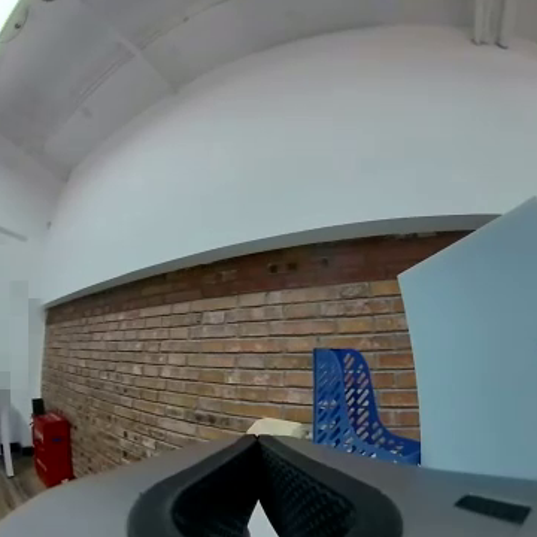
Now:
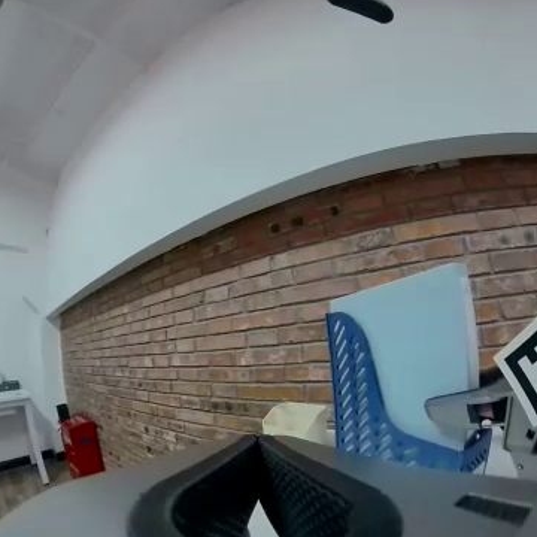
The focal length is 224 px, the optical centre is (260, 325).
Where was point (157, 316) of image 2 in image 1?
[152, 328]
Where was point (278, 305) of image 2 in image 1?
[267, 334]
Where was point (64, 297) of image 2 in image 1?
[61, 293]
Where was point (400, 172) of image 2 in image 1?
[384, 236]
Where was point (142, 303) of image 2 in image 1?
[139, 314]
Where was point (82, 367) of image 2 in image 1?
[64, 365]
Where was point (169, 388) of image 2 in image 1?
[155, 397]
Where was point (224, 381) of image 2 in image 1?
[210, 395]
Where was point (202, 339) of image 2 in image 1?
[194, 355]
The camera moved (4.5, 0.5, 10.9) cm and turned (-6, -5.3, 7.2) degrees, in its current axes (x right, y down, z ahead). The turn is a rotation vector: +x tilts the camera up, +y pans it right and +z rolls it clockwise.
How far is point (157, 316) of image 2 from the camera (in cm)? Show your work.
Match in image 1: (152, 328)
Lens distortion: too large to triangulate
Depth ~ 98.9 cm
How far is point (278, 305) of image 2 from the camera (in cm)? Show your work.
Match in image 1: (267, 334)
Lens distortion: small
Without the rotation = (267, 334) rotated by (6, 5.3, -7.2) degrees = (287, 308)
Parallax in x = 287 - 278 = 9 px, too small to triangulate
Depth ~ 69.9 cm
